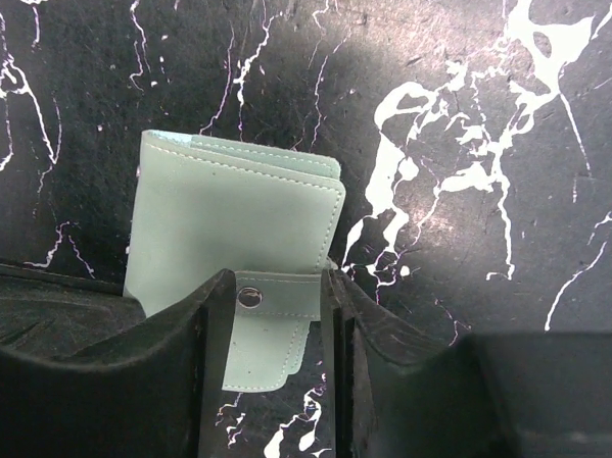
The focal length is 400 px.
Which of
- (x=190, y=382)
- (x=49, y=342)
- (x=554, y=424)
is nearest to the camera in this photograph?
(x=554, y=424)

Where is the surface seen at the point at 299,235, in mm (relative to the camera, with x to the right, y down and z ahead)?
(-2, 2, 146)

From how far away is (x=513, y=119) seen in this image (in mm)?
144

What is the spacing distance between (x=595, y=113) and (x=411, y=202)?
0.228 feet

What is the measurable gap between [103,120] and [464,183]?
14.1cm

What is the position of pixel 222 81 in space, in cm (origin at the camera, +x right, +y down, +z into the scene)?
(-3.1, -5.4, 14.6)

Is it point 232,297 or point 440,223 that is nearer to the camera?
point 232,297

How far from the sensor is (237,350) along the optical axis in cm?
16.9

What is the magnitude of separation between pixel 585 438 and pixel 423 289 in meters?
0.14

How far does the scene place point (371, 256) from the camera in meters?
0.17

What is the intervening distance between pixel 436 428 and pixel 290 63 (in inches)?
5.08

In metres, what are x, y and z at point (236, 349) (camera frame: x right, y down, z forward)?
(-0.029, 0.051, 0.169)

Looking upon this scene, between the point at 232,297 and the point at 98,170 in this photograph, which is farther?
the point at 98,170

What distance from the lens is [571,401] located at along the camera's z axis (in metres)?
0.03

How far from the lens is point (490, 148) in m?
0.15

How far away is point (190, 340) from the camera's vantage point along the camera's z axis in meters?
0.09

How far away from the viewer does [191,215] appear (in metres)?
0.14

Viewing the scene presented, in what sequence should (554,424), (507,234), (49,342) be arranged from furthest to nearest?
1. (507,234)
2. (49,342)
3. (554,424)

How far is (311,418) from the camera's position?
0.20m

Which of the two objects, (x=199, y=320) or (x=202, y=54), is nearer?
(x=199, y=320)

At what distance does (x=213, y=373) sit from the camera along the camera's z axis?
0.11 meters

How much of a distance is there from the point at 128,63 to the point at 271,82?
53 mm

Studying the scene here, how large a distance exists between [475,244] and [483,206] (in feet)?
0.05
